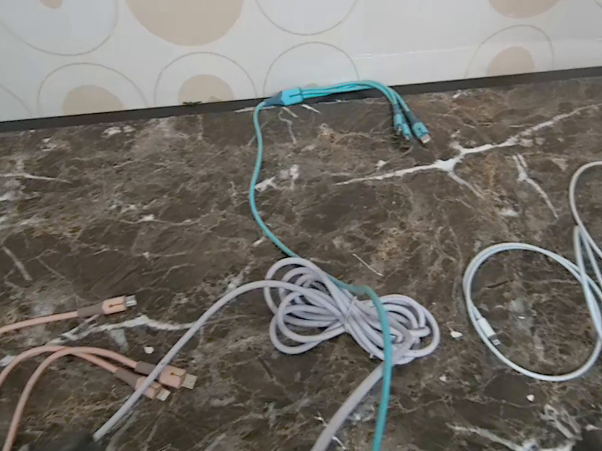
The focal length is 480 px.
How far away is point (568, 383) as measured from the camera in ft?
0.996

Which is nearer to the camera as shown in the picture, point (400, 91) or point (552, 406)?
point (552, 406)

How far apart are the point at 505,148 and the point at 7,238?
0.424 meters

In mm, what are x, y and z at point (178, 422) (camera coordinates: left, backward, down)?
(73, -305, 111)

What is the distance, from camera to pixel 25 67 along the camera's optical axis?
46.0cm

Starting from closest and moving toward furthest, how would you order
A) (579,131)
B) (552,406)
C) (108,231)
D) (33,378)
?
(552,406) < (33,378) < (108,231) < (579,131)

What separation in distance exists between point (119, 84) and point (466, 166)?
34.6 centimetres

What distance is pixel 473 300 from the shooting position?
34.0 cm

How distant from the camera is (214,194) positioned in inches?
16.00

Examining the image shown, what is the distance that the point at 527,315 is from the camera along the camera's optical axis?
13.03 inches

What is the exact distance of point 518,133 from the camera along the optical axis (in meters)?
0.433

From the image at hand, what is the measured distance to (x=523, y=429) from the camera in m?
0.291

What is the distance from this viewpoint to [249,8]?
1.441ft

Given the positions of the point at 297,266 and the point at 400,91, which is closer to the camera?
the point at 297,266

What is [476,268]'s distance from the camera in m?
0.348

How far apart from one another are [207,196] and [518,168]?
272 millimetres

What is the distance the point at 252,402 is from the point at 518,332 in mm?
183

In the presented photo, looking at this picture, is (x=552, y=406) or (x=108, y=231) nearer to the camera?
(x=552, y=406)

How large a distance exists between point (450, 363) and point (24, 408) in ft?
0.882

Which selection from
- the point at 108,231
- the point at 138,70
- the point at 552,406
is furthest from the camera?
the point at 138,70

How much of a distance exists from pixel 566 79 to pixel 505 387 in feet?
1.092

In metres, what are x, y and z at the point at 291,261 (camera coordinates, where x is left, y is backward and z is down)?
(0.005, -0.332, 0.022)

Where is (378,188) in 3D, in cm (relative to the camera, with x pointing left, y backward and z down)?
(-6.7, -40.3, -3.0)
